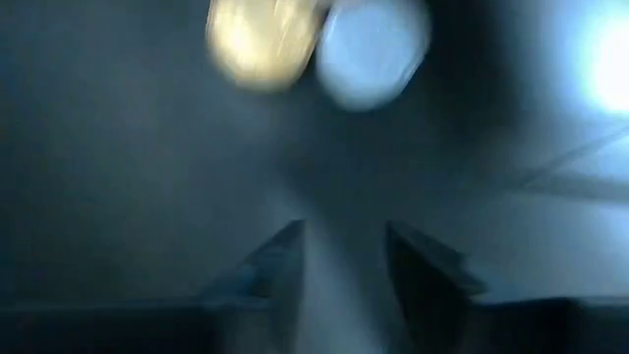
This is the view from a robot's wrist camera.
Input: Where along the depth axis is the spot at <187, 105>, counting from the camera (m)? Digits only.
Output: 0.281
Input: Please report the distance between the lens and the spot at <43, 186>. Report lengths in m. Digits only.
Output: 0.272
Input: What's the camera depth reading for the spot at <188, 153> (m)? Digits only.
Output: 0.285
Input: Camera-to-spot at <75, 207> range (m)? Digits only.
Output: 0.277
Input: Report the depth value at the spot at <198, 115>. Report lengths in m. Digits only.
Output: 0.283
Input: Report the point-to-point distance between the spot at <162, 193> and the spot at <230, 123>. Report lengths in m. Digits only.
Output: 0.087
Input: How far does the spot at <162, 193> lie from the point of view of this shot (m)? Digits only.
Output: 0.285
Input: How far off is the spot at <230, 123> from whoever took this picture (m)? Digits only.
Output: 0.287
